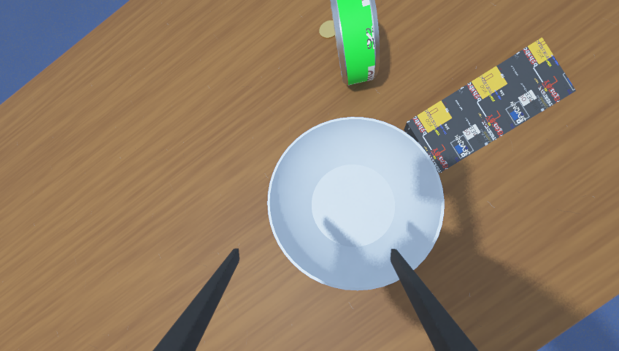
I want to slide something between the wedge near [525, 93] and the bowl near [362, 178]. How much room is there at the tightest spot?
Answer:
31 mm
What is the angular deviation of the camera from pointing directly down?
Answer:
19 degrees
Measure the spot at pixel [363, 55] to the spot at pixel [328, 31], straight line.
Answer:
116 mm
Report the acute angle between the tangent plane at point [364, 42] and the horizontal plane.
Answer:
50 degrees
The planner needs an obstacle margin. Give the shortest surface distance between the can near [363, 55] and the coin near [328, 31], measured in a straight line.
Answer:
22 mm
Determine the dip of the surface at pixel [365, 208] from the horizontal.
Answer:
0 degrees
